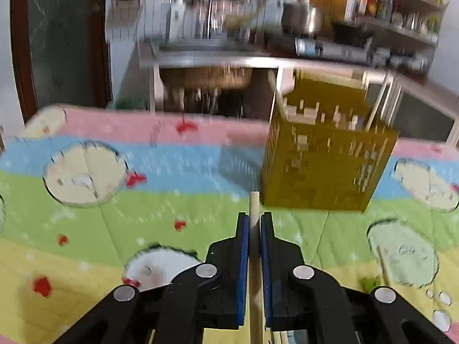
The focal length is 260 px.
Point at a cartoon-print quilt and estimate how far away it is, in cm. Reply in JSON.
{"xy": [96, 201], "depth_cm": 29.1}
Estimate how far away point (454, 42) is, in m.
1.46
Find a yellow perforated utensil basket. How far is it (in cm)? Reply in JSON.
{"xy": [328, 149], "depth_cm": 29.5}
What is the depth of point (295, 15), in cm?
125.6
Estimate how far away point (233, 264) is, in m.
0.08
